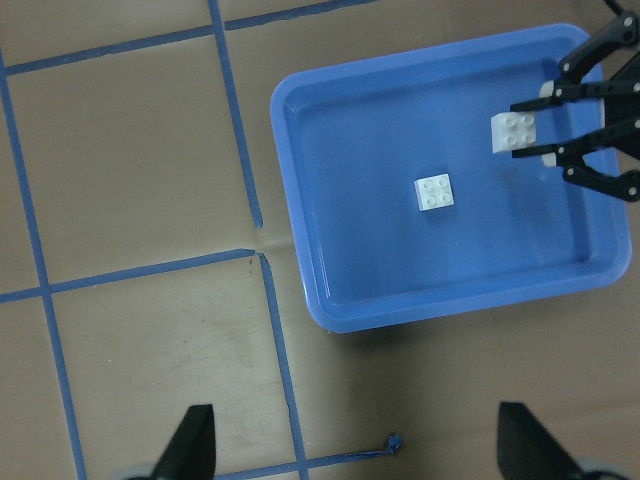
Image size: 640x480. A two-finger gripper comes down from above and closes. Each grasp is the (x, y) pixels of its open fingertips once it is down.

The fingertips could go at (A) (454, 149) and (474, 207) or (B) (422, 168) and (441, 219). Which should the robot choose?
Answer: B

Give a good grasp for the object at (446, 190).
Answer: [[406, 198], [456, 188]]

